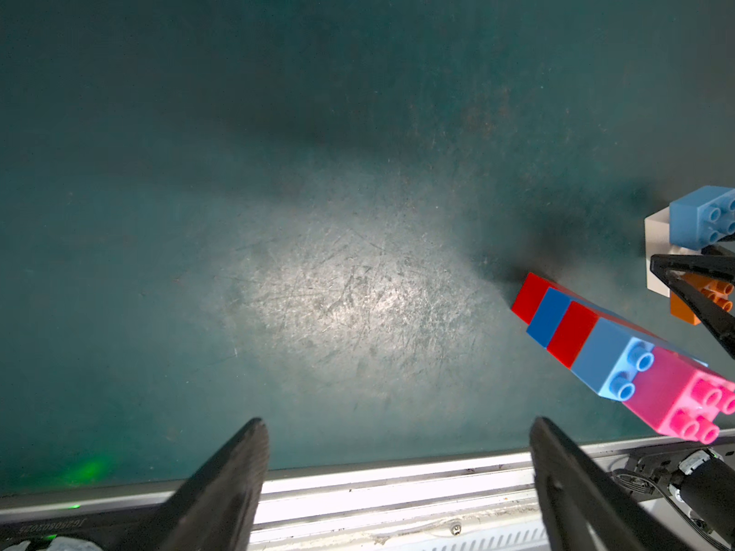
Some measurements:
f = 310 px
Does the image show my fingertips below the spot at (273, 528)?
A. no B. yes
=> A. no
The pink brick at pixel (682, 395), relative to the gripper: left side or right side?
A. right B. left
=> A. right
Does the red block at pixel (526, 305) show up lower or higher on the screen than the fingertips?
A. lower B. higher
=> B. higher
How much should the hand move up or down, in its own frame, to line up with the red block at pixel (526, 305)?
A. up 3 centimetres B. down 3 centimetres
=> B. down 3 centimetres
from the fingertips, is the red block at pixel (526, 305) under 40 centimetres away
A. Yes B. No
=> A. Yes
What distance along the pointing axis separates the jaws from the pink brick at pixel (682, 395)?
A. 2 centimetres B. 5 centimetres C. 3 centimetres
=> C. 3 centimetres
